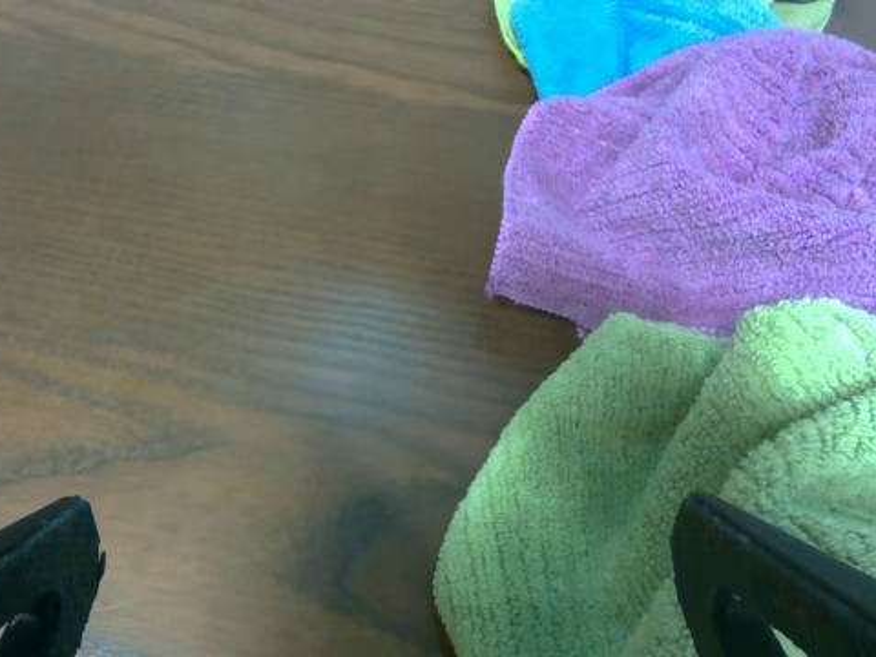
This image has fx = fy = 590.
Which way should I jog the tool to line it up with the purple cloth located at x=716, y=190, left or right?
right
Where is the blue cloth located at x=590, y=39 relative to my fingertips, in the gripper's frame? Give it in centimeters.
right by 9.6 centimetres, up by 7.9 centimetres, forward by 22.6 centimetres
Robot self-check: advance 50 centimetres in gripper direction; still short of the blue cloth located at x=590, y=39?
no
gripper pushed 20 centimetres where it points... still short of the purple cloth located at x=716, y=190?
no
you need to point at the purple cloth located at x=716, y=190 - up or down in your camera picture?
up
